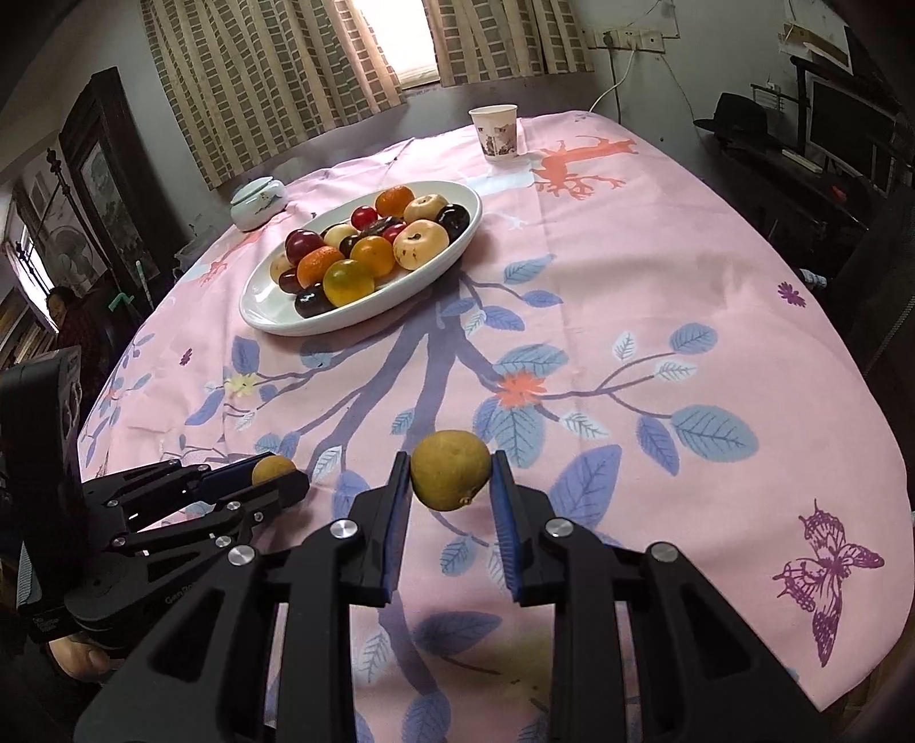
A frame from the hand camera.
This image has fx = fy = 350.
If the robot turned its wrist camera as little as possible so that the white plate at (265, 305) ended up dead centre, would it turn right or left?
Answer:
Left
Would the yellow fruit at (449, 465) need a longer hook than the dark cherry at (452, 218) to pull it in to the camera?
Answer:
No
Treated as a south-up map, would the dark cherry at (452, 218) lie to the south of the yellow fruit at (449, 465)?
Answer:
Yes
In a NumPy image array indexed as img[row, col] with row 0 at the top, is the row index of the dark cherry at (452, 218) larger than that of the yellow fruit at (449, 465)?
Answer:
No
